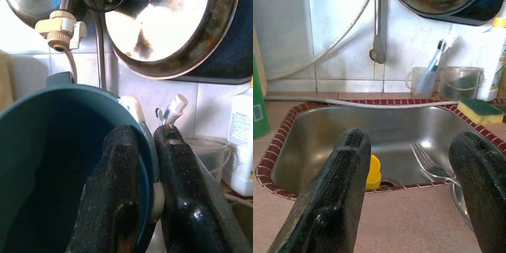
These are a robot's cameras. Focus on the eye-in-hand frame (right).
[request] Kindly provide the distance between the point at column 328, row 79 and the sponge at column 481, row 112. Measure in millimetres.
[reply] approx. 413 mm
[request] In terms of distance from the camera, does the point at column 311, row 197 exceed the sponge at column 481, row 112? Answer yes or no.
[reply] no
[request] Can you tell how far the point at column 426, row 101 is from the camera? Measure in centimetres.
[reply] approx. 59.9 cm
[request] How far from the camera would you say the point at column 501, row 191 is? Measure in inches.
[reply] approx. 2.4 in
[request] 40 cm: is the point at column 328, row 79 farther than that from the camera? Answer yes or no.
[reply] yes
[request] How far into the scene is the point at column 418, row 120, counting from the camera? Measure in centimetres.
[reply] approx. 60.4 cm
